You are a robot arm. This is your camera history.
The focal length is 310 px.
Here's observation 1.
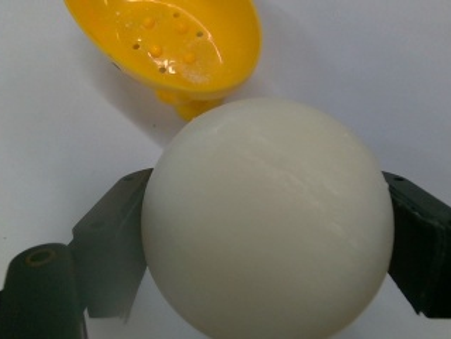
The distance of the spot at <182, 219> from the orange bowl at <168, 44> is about 4.6 inches.
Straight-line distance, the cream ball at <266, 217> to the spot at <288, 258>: 0.4 inches.
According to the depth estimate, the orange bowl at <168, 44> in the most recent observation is 6.3 inches from the camera.
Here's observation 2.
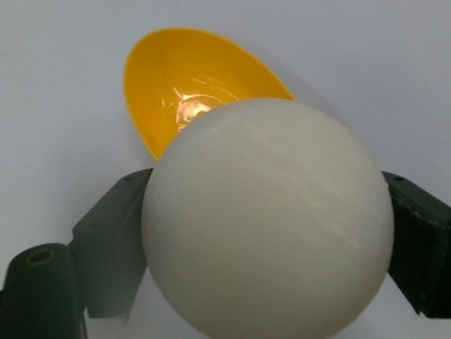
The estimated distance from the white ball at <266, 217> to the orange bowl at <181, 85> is 5.9 inches.
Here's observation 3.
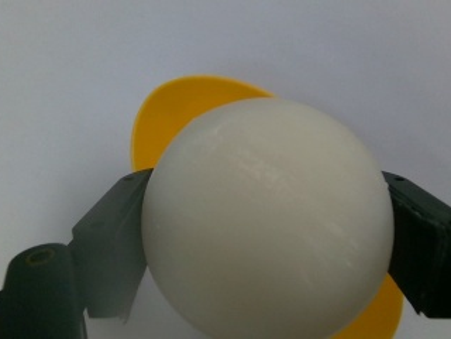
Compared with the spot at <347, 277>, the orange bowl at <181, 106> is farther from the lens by 2.8 inches.
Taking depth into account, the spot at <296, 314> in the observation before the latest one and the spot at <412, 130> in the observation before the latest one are 7.3 inches apart.
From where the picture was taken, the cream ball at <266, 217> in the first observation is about 2.7 inches away.
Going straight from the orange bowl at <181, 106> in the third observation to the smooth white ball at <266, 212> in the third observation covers 3.4 inches.
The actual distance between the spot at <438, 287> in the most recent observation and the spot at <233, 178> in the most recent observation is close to 2.1 inches.
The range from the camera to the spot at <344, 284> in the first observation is 2.6 inches.
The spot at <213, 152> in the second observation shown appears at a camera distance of 2.8 inches.
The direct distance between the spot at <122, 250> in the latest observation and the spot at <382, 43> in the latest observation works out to 7.3 inches.
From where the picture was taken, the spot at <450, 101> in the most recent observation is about 6.7 inches away.
